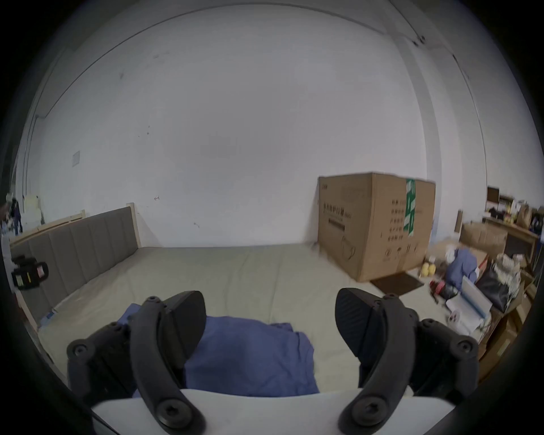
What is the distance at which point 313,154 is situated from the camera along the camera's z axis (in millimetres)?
1107

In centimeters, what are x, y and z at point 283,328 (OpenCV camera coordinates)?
(3.4, 34.0, 42.3)

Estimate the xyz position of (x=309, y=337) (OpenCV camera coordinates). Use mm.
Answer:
(112, 360, 390)

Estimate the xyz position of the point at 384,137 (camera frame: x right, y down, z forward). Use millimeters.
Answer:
(1016, -729, 1110)

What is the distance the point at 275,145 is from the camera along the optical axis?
1069 mm

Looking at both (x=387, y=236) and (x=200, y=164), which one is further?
(x=200, y=164)

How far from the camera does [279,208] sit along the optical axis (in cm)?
116.5

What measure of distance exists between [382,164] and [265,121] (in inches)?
41.59

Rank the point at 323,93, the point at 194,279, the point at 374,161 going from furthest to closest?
1. the point at 374,161
2. the point at 323,93
3. the point at 194,279

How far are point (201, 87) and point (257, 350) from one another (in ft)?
5.163

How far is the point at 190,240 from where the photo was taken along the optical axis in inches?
44.89

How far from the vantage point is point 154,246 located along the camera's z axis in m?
1.115

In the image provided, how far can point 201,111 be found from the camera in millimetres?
955

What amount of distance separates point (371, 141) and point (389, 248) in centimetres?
98.3

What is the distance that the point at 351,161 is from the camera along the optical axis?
1141 millimetres

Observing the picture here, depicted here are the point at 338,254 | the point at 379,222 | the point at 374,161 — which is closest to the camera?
the point at 379,222

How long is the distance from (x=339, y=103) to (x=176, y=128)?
1.304m

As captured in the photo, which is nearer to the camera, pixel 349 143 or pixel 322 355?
pixel 322 355

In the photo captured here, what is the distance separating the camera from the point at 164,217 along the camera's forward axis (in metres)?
1.085

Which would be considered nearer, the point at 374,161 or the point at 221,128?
the point at 221,128

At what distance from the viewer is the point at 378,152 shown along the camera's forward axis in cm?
113.9

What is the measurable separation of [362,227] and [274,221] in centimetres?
65.6

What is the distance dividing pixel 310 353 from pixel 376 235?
532 mm
